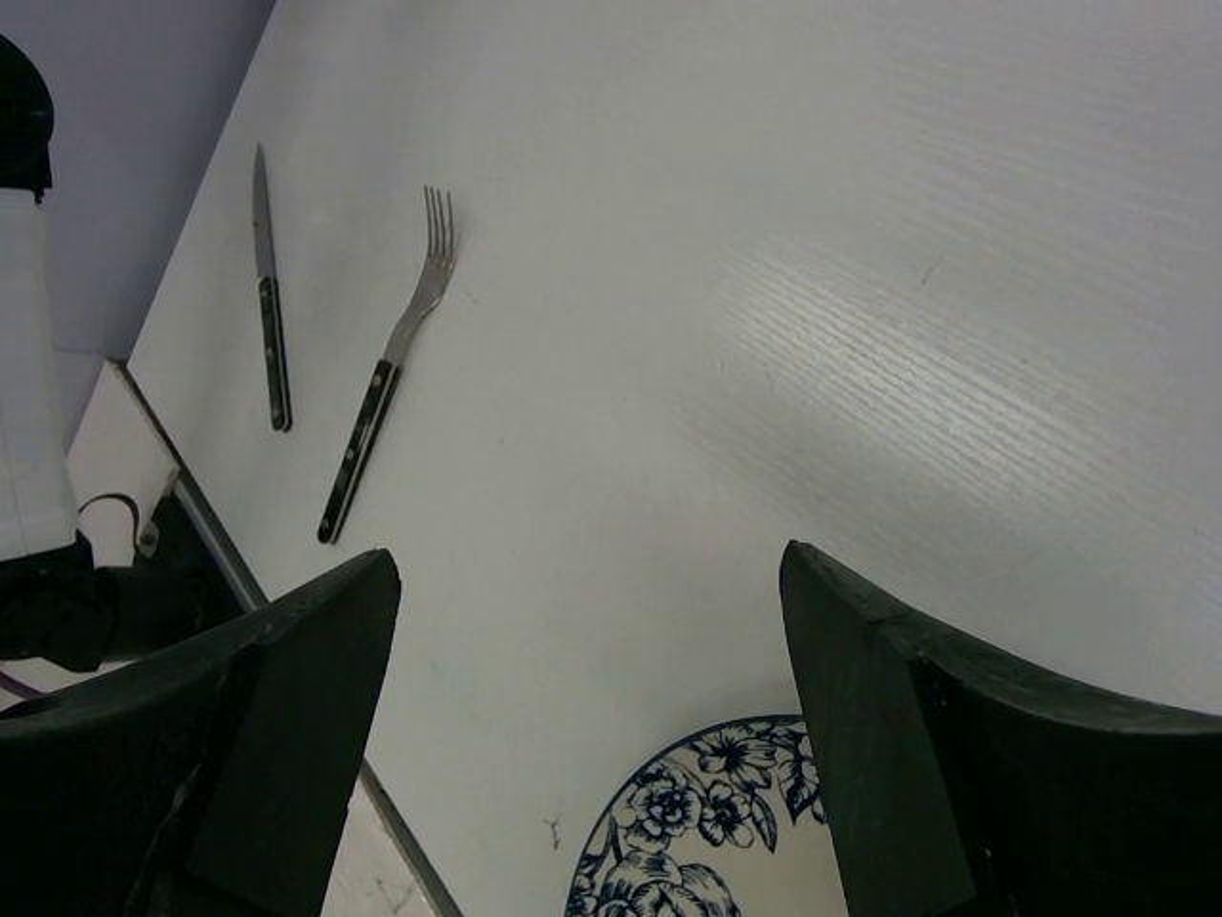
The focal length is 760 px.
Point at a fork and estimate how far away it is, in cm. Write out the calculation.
Position in the image: (440, 262)
Edge pixels: (358, 485), (449, 196)
Size in pixels = √((449 - 358)² + (485 - 196)²) = 303 px
Real size ≈ 17.3 cm
Depth = focal length × real size / size in pixels = 760 × 17.3 / 303 = 43.4 cm
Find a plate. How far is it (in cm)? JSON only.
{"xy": [715, 831], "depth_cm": 27.7}
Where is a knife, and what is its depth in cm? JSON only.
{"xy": [264, 253], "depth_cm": 53.1}
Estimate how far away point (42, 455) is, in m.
0.398
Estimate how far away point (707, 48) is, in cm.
32.5
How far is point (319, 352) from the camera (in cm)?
47.9
